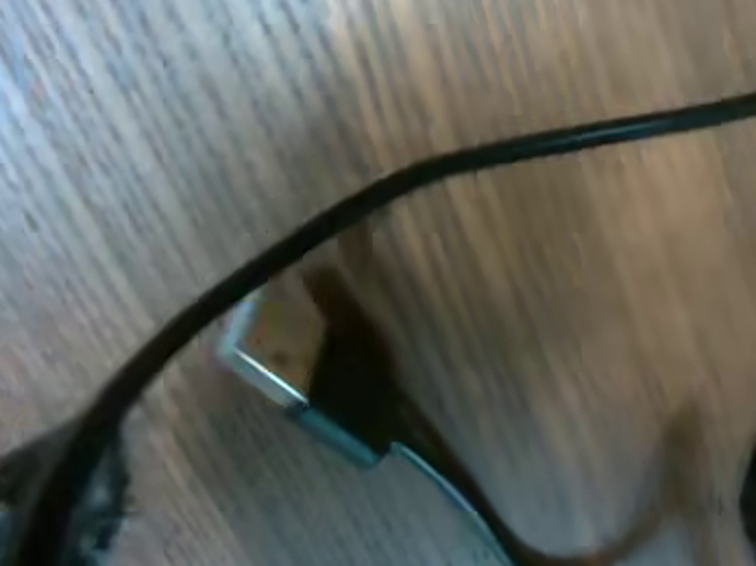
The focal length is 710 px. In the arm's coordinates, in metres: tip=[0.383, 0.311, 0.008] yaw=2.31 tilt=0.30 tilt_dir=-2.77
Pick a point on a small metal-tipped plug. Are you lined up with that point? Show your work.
Small metal-tipped plug: at (286, 368)
Where the gripper would land: (425, 399)
Offset right in the image: about -0.020 m
Offset up in the image: about 0.012 m
Image right, in the arm's axes = (cos(yaw), sin(yaw)) = (cos(2.31), sin(2.31)) = (-0.674, 0.739)
Image up, in the arm's axes = (-sin(yaw), cos(yaw)) = (-0.739, -0.674)
Move = offset right * image right + offset up * image up = -0.020 * (-0.674, 0.739) + 0.012 * (-0.739, -0.674) = (0.005, -0.023) m
Target = tip + move = (0.383, 0.311) + (0.005, -0.023) = (0.388, 0.288) m
Length of the move = sqrt(0.005^2 + (-0.023)^2) = 0.024 m
Lined up (within 0.02 m)? 0.024 >= 0.02, so no
